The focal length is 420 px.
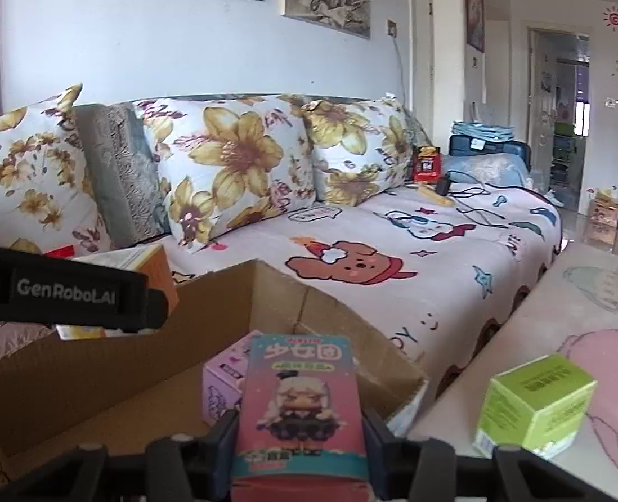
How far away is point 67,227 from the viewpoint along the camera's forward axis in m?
0.69

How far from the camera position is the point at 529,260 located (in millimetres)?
1086

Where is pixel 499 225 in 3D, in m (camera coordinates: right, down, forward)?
(0.602, -0.099, 1.240)

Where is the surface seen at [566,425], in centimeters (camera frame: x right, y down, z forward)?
(19.2, 11.9, 24.6)

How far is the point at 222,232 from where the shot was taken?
0.95 metres

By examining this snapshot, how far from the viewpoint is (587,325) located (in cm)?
46.7

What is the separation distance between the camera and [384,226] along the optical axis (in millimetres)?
1157

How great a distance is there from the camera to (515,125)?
11.602ft

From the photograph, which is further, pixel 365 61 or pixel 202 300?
pixel 365 61

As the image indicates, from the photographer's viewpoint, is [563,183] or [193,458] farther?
[563,183]

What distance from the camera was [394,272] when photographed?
85.7cm

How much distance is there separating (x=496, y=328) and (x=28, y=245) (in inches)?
38.71

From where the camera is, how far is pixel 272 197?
41.19 inches

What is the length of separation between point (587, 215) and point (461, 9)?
2.23 meters

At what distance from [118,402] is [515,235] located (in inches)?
44.38

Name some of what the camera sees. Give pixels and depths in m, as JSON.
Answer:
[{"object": "green box", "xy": [534, 404], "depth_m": 0.228}, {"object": "sofa", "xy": [417, 242], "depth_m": 1.063}, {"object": "cardboard box", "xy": [92, 377], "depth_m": 0.295}, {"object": "pink box", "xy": [221, 387], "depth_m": 0.290}]

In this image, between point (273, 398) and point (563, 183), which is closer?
point (273, 398)

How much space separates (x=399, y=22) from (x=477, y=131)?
2.277ft
